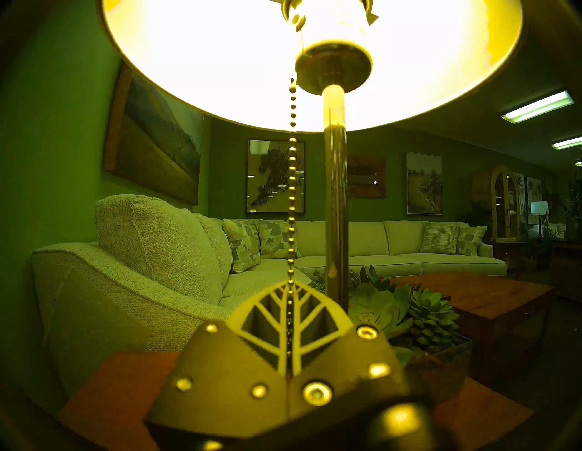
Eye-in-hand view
### Let me know the depth of the potted succulent seen at <425, 315>. Give it in metres.
about 0.27 m

### What's the depth of the pale sofa seen at <157, 267> in this frame (metres)?
about 0.53 m

### Depth to the lamp seen at <314, 47>, please. Give it in metres.
about 0.10 m

### Quick one: how much further out is the spot at <426, 208> than the spot at <258, 115> (metres)?
about 3.03 m

### What's the distance between the spot at <367, 216> and the spot at <426, 208> (metres)?
about 1.03 m

### Find the depth of the spot at <296, 249>. Give it in metres.
about 2.40 m

### Which object has the greater depth, the spot at <382, 150> or the spot at <176, 154>?
the spot at <382, 150>

